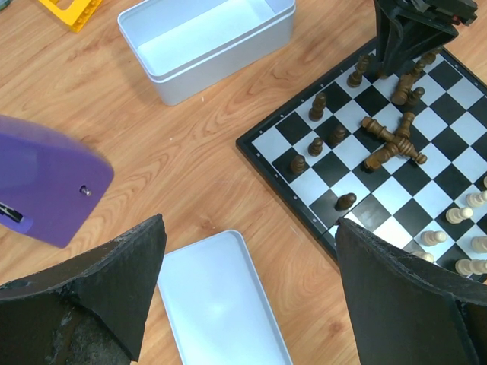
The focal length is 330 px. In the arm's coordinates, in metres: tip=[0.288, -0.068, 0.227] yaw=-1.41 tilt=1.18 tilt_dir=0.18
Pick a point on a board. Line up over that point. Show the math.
Board: pixel (469, 132)
Spot straight below the gripper: (260, 258)
Offset right in the image ~ 0.243 m
Offset up in the image ~ 0.142 m
Image right, in the arm's axes = (cos(yaw), sin(yaw)) = (cos(-1.41), sin(-1.41)) = (0.160, -0.987)
Image up, in the arm's axes = (-sin(yaw), cos(yaw)) = (0.987, 0.160)
Move = offset right * image right + offset up * image up = 0.243 * (0.160, -0.987) + 0.142 * (0.987, 0.160) = (0.179, -0.217) m
New position = tip + move = (0.288, -0.068) + (0.179, -0.217) = (0.467, -0.285) m
Distance to move = sqrt(0.179**2 + (-0.217)**2) = 0.281 m
Already lined up (within 0.02 m)? 0.281 >= 0.02, so no
